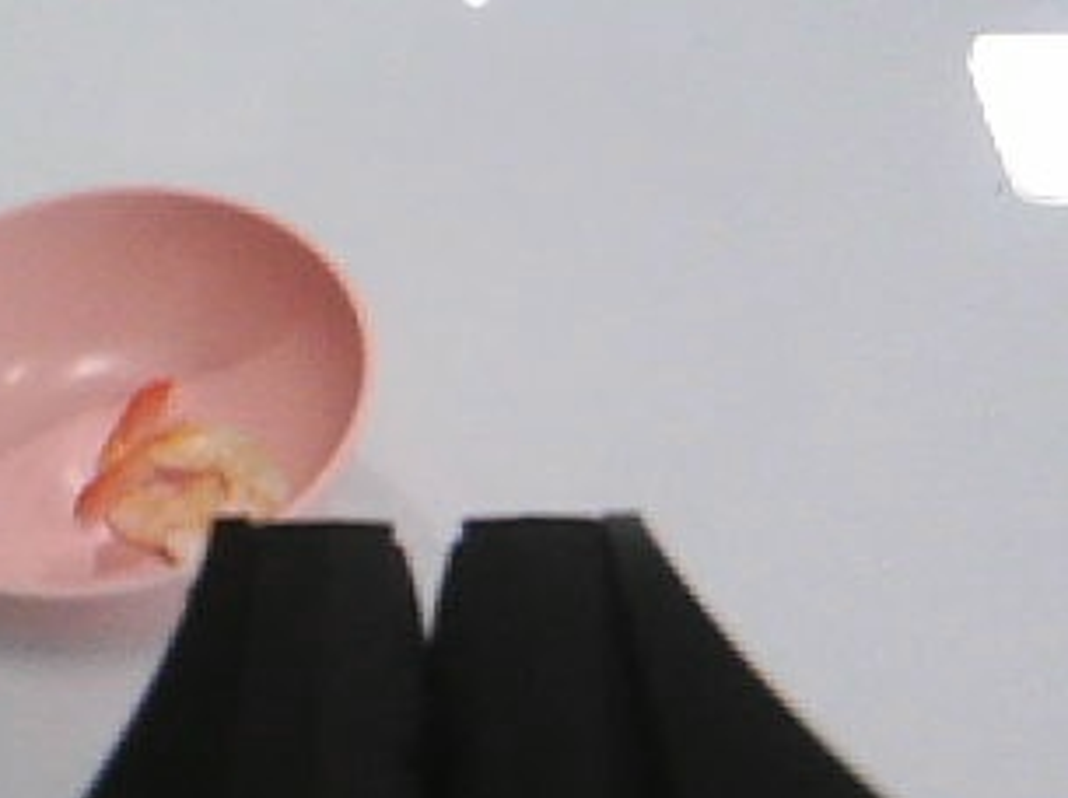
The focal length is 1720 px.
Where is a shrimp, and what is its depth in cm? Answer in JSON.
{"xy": [176, 474], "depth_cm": 44.8}
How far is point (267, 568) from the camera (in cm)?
10.5
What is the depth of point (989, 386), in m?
0.498
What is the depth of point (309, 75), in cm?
59.9
